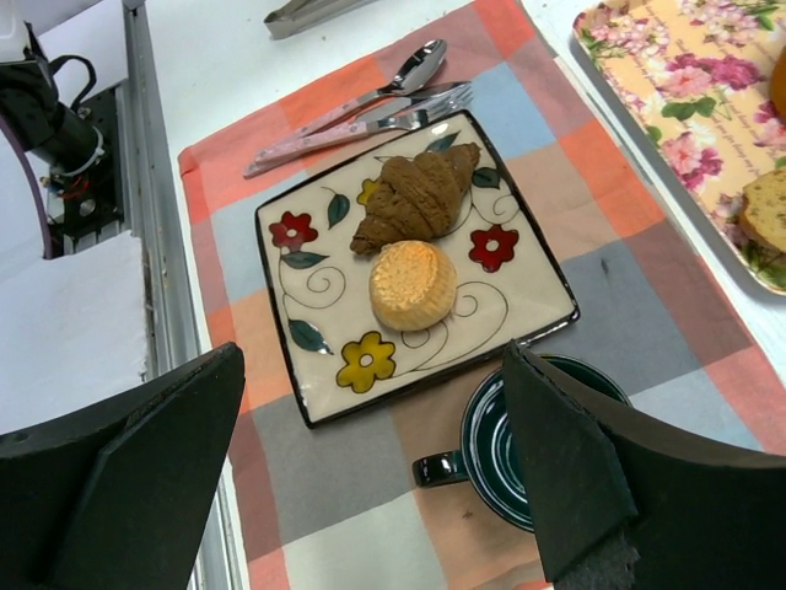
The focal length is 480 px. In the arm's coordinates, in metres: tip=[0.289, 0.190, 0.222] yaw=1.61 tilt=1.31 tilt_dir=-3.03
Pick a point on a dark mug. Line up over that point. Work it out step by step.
Dark mug: pixel (484, 461)
Where the gripper would land: (458, 441)
Offset right in the image ≈ 0.022 m
Offset up in the image ≈ -0.021 m
Image right, in the arm's axes = (cos(yaw), sin(yaw)) = (cos(1.61), sin(1.61)) = (-0.039, 0.999)
Image up, in the arm's axes = (-sin(yaw), cos(yaw)) = (-0.999, -0.039)
Move = offset right × image right + offset up × image up = 0.022 × (-0.039, 0.999) + (-0.021) × (-0.999, -0.039) = (0.020, 0.023) m
Target = tip + move = (0.289, 0.190) + (0.020, 0.023) = (0.309, 0.213) m
Length of the move = √(0.020² + 0.023²) = 0.030 m
Already lined up (within 0.02 m)? 0.030 ≥ 0.02, so no
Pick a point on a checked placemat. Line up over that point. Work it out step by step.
Checked placemat: pixel (334, 516)
Where the gripper would land: (458, 441)
Offset right in the image ≈ -0.090 m
Offset up in the image ≈ -0.049 m
Image right, in the arm's axes = (cos(yaw), sin(yaw)) = (cos(1.61), sin(1.61)) = (-0.039, 0.999)
Image up, in the arm's axes = (-sin(yaw), cos(yaw)) = (-0.999, -0.039)
Move = offset right × image right + offset up × image up = -0.090 × (-0.039, 0.999) + (-0.049) × (-0.999, -0.039) = (0.052, -0.088) m
Target = tip + move = (0.289, 0.190) + (0.052, -0.088) = (0.341, 0.102) m
Length of the move = √(0.052² + (-0.088)²) = 0.102 m
Already lined up (within 0.02 m)? 0.102 ≥ 0.02, so no
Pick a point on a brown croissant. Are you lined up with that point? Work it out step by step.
Brown croissant: pixel (415, 202)
Where the gripper would land: (458, 441)
Offset right in the image ≈ -0.018 m
Offset up in the image ≈ 0.162 m
Image right, in the arm's axes = (cos(yaw), sin(yaw)) = (cos(1.61), sin(1.61)) = (-0.039, 0.999)
Image up, in the arm's axes = (-sin(yaw), cos(yaw)) = (-0.999, -0.039)
Move = offset right × image right + offset up × image up = -0.018 × (-0.039, 0.999) + 0.162 × (-0.999, -0.039) = (-0.161, -0.024) m
Target = tip + move = (0.289, 0.190) + (-0.161, -0.024) = (0.128, 0.166) m
Length of the move = √((-0.161)² + (-0.024)²) = 0.163 m
Lined up (within 0.02 m)? 0.163 ≥ 0.02, so no
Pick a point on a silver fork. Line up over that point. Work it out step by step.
Silver fork: pixel (285, 153)
Where the gripper would land: (458, 441)
Offset right in the image ≈ -0.152 m
Offset up in the image ≈ 0.268 m
Image right, in the arm's axes = (cos(yaw), sin(yaw)) = (cos(1.61), sin(1.61)) = (-0.039, 0.999)
Image up, in the arm's axes = (-sin(yaw), cos(yaw)) = (-0.999, -0.039)
Move = offset right × image right + offset up × image up = -0.152 × (-0.039, 0.999) + 0.268 × (-0.999, -0.039) = (-0.262, -0.162) m
Target = tip + move = (0.289, 0.190) + (-0.262, -0.162) = (0.027, 0.028) m
Length of the move = √((-0.262)² + (-0.162)²) = 0.308 m
Already lined up (within 0.02 m)? 0.308 ≥ 0.02, so no
